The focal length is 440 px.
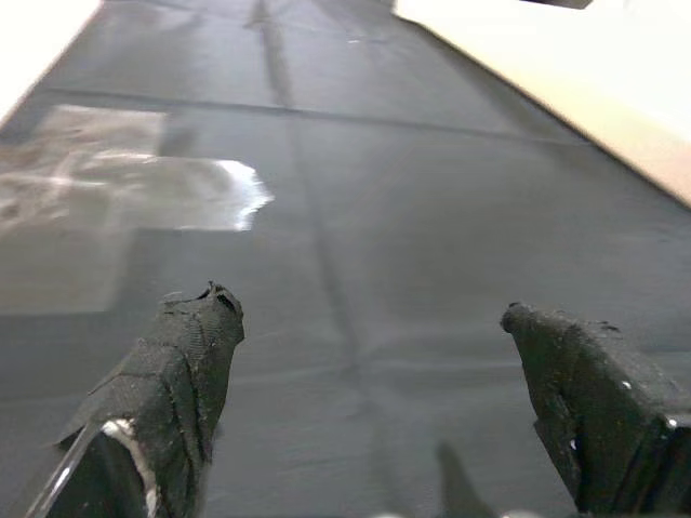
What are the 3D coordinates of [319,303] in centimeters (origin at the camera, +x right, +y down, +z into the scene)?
(-1.0, 1.8, 17.5)

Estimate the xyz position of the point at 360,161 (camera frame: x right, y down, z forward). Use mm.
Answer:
(9, -57, 259)

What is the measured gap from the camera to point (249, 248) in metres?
0.19

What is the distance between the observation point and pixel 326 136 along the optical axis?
0.886 feet

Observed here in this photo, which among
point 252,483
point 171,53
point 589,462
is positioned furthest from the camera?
point 171,53

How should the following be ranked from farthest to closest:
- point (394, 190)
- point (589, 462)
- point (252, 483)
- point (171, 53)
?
point (171, 53)
point (394, 190)
point (252, 483)
point (589, 462)

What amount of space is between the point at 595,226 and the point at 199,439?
0.26 meters

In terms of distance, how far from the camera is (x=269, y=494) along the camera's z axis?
0.391 feet

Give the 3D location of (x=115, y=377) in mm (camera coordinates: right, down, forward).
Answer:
(-34, 18, 64)

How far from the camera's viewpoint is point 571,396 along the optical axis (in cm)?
7.7

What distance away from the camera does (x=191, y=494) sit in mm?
75

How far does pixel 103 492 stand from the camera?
57mm

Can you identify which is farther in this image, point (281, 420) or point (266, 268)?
point (266, 268)

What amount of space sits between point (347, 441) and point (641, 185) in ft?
0.98

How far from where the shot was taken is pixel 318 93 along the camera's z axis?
12.31 inches

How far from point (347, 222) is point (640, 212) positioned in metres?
0.20

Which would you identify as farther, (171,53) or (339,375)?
(171,53)

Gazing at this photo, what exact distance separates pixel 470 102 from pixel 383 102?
88 millimetres

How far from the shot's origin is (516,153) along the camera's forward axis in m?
0.31

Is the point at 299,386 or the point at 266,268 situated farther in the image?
the point at 266,268

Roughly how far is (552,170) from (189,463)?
0.987 feet

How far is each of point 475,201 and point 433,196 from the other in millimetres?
26

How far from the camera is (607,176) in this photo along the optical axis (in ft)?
1.03
